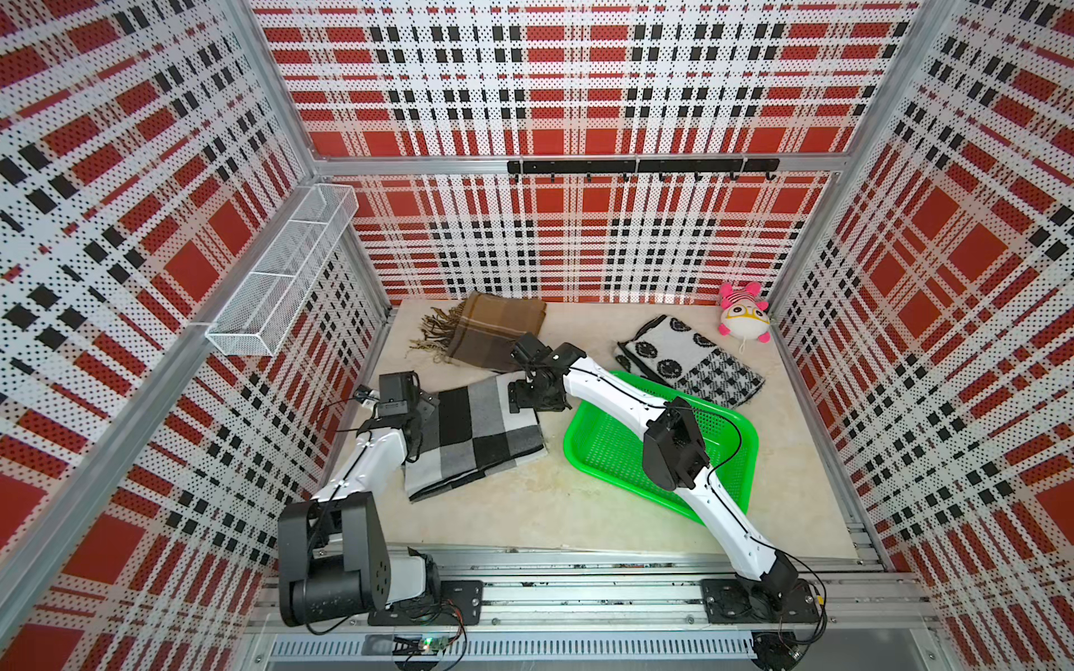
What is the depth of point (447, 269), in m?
1.19
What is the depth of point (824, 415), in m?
1.05
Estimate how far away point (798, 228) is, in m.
1.07
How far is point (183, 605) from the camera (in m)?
0.61
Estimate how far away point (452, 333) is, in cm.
114.2
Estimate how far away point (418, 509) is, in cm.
87.0
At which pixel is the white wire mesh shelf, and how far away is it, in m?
(265, 307), 0.721 m
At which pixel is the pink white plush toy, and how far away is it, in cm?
(745, 316), 111.0 cm
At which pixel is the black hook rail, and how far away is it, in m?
(589, 168), 0.899 m
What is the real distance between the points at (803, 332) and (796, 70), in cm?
63.8
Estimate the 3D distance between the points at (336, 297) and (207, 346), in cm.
43.9
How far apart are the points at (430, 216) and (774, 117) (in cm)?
81.5
